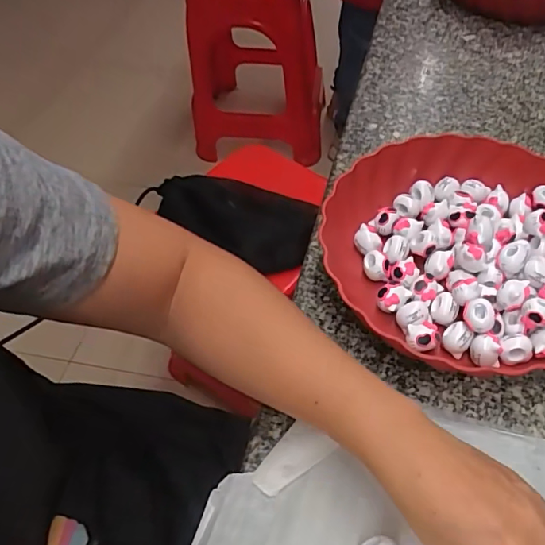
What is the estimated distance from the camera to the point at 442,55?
642mm

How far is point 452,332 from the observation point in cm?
34.3

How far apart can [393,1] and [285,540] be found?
0.752 meters

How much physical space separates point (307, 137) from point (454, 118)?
4.255 feet

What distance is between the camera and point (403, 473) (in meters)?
0.234

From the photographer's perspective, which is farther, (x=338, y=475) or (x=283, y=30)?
(x=283, y=30)

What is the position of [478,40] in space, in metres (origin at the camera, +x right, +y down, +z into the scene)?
(0.285, -0.314, 0.657)

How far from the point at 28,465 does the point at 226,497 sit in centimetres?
11.2

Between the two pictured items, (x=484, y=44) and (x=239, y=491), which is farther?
(x=484, y=44)

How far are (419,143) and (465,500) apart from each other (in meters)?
0.331

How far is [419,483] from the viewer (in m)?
0.228

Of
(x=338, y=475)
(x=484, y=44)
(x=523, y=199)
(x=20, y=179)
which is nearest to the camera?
(x=20, y=179)

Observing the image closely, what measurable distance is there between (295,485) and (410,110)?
44.4 centimetres

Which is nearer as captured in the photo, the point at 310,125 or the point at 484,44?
the point at 484,44

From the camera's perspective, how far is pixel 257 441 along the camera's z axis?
328mm

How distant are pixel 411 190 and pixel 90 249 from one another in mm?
290

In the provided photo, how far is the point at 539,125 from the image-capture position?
1.750 feet

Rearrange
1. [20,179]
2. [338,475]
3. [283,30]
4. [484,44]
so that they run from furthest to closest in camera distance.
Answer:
[283,30] → [484,44] → [338,475] → [20,179]

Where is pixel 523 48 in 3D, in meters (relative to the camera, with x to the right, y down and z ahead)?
(0.344, -0.304, 0.643)

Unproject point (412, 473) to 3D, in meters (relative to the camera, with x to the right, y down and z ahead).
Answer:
(0.072, 0.104, 0.231)

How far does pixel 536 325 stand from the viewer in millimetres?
333

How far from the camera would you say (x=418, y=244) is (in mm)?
400

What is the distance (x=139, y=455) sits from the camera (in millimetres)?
414
